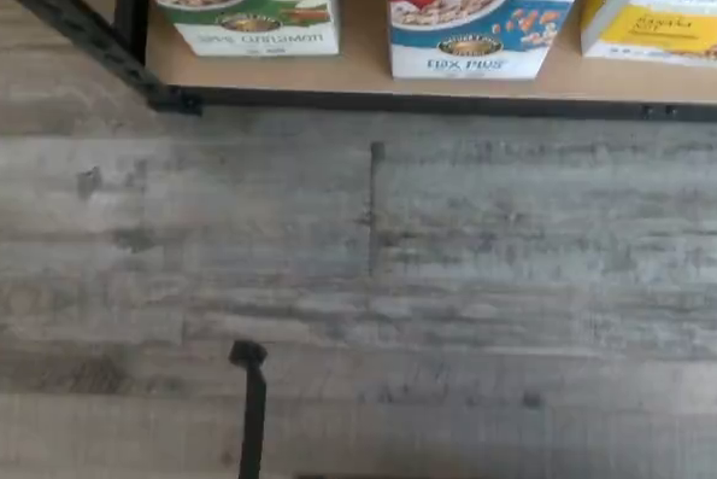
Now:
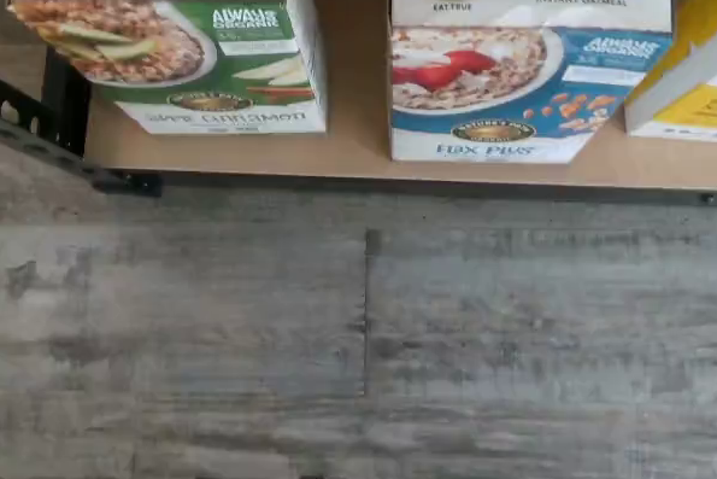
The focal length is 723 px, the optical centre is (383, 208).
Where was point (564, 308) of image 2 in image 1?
[533, 205]
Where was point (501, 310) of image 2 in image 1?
[482, 207]
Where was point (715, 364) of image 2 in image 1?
[656, 250]
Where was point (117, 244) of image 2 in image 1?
[167, 154]
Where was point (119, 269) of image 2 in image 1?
[169, 174]
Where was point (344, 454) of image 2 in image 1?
[353, 321]
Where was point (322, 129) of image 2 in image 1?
[335, 52]
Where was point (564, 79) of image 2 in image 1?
out of view
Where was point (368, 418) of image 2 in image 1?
[372, 293]
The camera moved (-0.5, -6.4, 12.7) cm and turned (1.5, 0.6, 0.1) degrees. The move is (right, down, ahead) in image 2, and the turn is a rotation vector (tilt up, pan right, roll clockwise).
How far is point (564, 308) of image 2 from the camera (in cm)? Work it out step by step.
Match in image 1: (533, 205)
Lens distortion: small
Corrected for the turn = (533, 205) rotated by (-1.5, -0.6, -0.1) degrees = (525, 224)
Disparity in y = 224 - 308 = -84 px
Pixels from centre = 224 - 208 = 16 px
Depth = (focal length * move down - pixels from centre * move ahead) / disparity = (723 * (-6.4) - 16 * 12.7) / (-84) = (-4627.2 - 203.2) / (-84) = -4830.4 / (-84) = 57.5 cm
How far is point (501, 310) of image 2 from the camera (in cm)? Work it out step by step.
Match in image 1: (482, 207)
Lens distortion: small
Corrected for the turn = (482, 207) rotated by (-1.5, -0.6, -0.1) degrees = (474, 226)
Disparity in y = 226 - 310 = -84 px
Pixels from centre = 226 - 208 = 18 px
Depth = (focal length * move down - pixels from centre * move ahead) / disparity = (723 * (-6.4) - 18 * 12.7) / (-84) = (-4627.2 - 228.6) / (-84) = -4855.8 / (-84) = 57.8 cm
